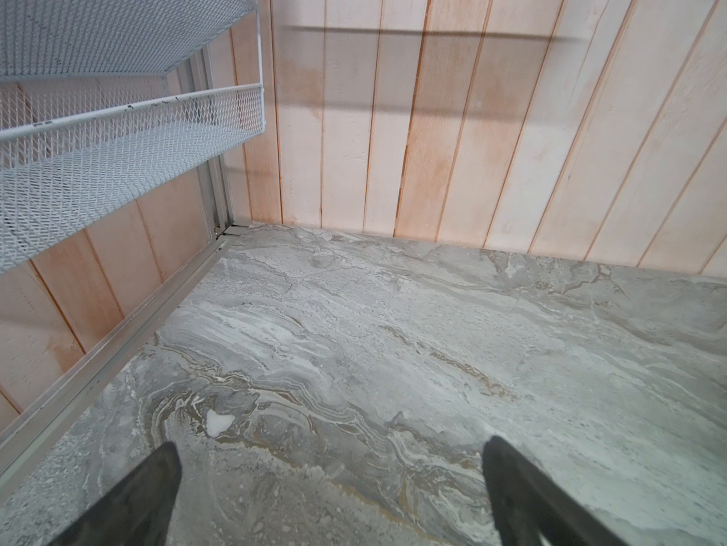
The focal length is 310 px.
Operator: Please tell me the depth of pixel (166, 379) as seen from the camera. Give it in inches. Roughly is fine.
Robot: 9
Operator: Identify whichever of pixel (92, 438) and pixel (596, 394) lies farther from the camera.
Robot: pixel (596, 394)
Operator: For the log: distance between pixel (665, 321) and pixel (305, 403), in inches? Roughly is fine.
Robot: 15
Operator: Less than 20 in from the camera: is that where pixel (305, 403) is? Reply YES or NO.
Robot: YES
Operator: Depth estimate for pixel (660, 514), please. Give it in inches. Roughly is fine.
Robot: 8
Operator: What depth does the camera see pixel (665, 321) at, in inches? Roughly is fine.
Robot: 14
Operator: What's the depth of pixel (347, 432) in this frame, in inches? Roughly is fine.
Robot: 8
